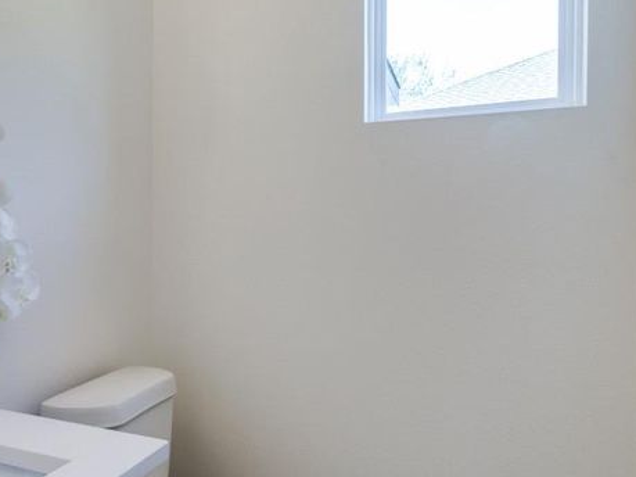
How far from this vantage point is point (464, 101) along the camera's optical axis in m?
1.51

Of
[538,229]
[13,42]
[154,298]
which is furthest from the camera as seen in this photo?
[154,298]

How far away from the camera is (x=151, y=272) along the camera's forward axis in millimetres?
1677

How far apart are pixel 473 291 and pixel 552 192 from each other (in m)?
0.31

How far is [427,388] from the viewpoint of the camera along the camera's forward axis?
4.76 feet

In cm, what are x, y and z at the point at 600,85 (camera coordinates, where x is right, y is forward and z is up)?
(65, 133, 36)

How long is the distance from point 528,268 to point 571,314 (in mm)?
140

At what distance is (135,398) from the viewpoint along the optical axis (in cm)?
126

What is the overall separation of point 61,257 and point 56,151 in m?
0.28

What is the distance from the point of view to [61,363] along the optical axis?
4.19 feet

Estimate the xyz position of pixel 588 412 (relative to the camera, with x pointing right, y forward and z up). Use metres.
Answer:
(0.63, 1.35, -0.41)

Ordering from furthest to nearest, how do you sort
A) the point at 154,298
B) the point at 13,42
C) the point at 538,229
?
1. the point at 154,298
2. the point at 538,229
3. the point at 13,42

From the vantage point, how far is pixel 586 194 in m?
1.34

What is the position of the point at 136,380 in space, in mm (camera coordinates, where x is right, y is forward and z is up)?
(-494, 1362, -383)

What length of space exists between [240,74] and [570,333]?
113 centimetres

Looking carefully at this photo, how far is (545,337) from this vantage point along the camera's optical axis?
54.2 inches

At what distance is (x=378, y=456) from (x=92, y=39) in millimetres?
1417

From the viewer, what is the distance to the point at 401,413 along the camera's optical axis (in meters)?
1.47

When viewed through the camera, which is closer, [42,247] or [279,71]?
[42,247]

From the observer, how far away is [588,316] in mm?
1351

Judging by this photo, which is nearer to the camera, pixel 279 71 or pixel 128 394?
pixel 128 394

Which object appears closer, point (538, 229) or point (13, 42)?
point (13, 42)

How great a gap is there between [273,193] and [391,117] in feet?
1.32
